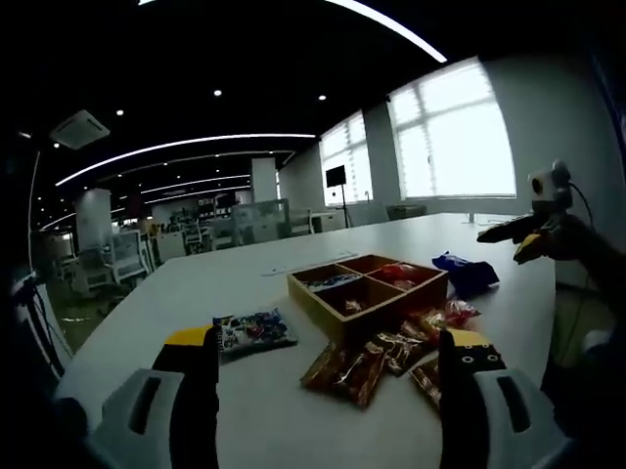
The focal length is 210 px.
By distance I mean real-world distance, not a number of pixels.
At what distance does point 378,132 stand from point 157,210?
21.263ft

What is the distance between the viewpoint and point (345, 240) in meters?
0.90

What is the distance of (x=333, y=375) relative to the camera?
15.7cm

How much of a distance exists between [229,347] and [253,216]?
1.29 meters

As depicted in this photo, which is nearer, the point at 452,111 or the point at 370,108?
the point at 452,111

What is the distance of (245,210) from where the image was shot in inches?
54.92

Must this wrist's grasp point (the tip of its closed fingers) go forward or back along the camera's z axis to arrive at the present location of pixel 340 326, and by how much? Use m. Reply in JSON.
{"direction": "forward", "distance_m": 0.080}

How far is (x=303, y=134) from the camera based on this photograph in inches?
164.78

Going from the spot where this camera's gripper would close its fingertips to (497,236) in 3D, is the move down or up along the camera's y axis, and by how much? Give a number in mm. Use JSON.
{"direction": "up", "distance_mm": 49}

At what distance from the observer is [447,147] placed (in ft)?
6.91

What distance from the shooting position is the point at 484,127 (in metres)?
1.57

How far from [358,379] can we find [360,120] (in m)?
4.02

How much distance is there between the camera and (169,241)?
4.07 metres

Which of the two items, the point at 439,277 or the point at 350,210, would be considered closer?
the point at 439,277

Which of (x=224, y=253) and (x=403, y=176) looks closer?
(x=224, y=253)

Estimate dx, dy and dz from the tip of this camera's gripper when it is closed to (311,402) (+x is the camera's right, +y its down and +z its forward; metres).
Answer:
(-0.010, 0.098, 0.015)

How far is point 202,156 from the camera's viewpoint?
4130 mm

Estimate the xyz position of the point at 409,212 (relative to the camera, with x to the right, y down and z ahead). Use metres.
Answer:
(1.062, -0.302, 2.456)

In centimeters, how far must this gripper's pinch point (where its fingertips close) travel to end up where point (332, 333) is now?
12.5

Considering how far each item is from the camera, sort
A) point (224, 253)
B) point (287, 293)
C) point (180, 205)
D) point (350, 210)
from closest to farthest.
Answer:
point (287, 293), point (224, 253), point (350, 210), point (180, 205)

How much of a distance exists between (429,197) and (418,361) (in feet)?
9.02

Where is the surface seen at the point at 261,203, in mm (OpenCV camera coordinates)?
(-467, -236, 1429)

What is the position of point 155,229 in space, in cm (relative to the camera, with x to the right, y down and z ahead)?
(-457.5, -18.9, 407.4)

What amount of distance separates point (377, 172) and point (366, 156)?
0.44 meters

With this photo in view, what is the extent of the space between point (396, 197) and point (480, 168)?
140.4 cm

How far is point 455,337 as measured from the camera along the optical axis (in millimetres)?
79

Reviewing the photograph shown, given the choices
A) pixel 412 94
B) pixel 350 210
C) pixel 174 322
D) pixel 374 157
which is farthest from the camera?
pixel 374 157
